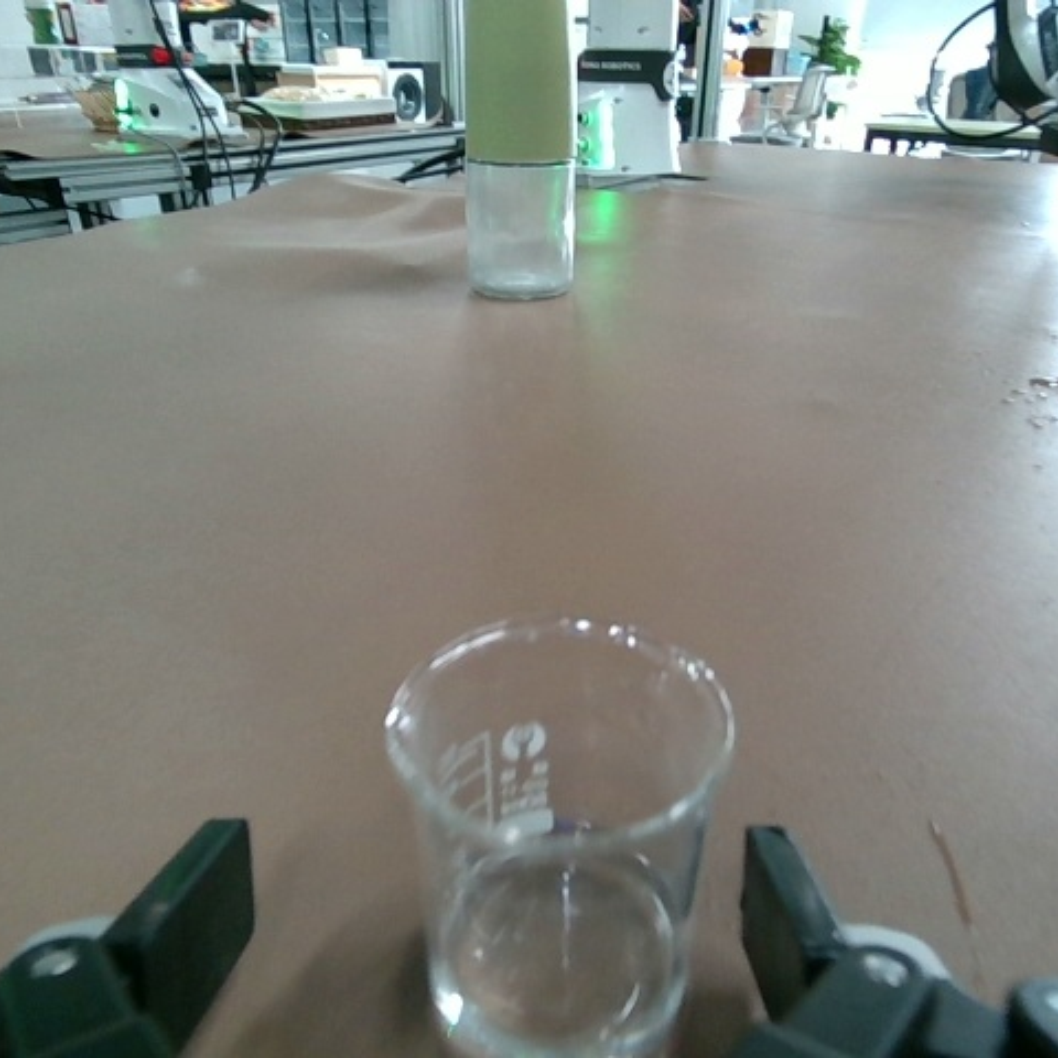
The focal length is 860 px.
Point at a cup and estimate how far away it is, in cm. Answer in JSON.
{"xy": [563, 743], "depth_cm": 19.9}
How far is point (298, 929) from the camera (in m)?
0.157
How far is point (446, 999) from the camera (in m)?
0.146
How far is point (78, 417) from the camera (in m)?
0.372
